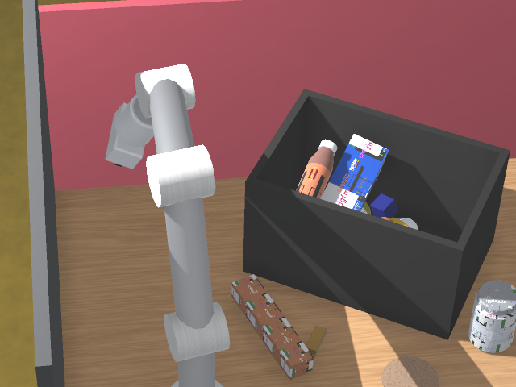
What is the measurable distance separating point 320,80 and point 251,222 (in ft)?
1.645

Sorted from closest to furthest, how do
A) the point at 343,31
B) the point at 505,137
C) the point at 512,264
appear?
the point at 512,264 → the point at 343,31 → the point at 505,137

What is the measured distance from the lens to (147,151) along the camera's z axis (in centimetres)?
316.3

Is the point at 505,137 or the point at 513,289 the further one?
the point at 505,137

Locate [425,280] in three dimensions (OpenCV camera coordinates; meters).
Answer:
(0.276, 0.143, 2.607)

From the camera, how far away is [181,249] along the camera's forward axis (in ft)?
7.606

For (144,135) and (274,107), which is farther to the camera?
(274,107)

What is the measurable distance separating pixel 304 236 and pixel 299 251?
39mm

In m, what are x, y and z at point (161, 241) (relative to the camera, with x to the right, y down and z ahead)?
(-0.172, 0.086, 2.829)

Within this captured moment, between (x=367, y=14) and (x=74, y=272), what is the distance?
2.439 ft

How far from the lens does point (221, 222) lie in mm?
2867

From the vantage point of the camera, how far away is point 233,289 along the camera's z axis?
2717 millimetres

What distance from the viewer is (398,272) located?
2.622 m

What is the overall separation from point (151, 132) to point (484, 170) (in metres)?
0.579

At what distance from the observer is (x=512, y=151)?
10.809 feet

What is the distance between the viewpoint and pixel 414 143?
9.050ft

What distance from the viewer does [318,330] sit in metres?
2.671
